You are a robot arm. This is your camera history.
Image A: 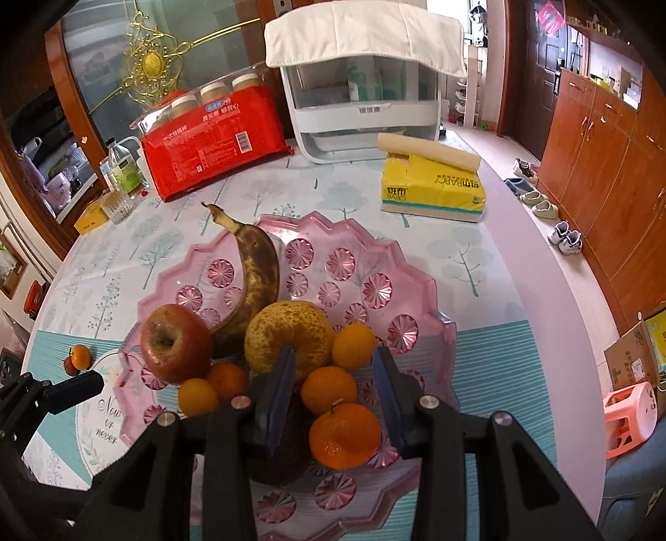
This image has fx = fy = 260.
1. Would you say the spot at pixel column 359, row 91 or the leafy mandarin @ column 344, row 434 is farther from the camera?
The spot at pixel column 359, row 91, I'd say.
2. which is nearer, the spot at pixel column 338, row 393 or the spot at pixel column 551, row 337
The spot at pixel column 338, row 393 is nearer the lens.
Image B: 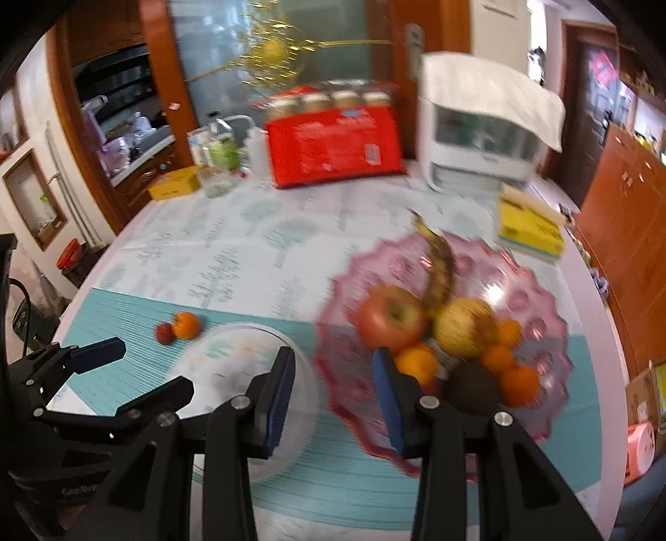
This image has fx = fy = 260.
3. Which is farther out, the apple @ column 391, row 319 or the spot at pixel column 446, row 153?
The spot at pixel column 446, row 153 is more distant.
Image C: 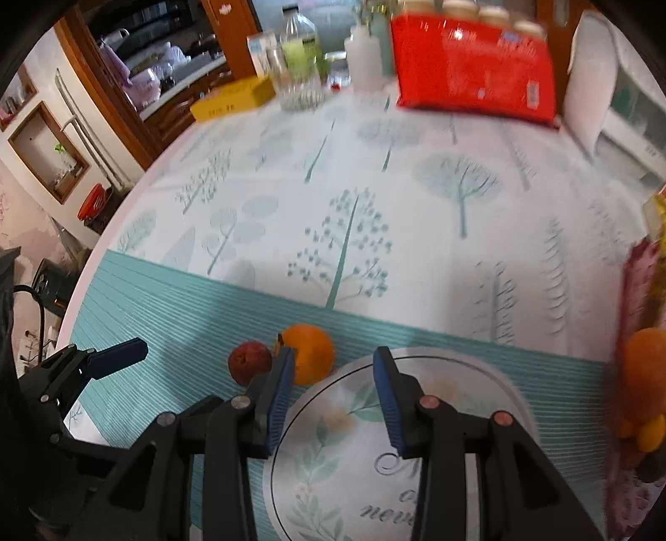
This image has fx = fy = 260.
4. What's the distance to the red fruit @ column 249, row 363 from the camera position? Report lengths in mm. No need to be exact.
Maybe 153 mm.
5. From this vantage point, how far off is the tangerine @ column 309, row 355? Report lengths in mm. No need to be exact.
About 145 mm.
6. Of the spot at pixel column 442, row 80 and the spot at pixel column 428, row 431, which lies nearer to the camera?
Should be the spot at pixel column 428, row 431.
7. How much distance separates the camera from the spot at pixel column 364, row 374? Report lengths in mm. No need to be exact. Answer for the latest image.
163 mm or so.
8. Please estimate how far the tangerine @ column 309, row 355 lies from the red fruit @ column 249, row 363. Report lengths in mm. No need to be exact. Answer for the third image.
Close to 43 mm.
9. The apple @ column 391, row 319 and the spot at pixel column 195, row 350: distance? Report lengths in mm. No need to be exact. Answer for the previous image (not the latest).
They're about 255 mm apart.
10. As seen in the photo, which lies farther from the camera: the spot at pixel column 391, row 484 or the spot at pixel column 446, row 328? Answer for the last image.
It's the spot at pixel column 446, row 328.
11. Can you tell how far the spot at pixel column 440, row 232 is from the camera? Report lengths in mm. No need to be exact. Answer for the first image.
The camera is 295 mm from the spot at pixel column 440, row 232.
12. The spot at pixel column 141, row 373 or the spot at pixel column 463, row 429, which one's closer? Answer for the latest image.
The spot at pixel column 463, row 429 is nearer the lens.
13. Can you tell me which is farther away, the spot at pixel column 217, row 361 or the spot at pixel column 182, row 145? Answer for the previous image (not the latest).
the spot at pixel column 182, row 145
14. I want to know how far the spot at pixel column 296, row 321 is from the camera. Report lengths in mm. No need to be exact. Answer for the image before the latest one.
Approximately 314 mm.
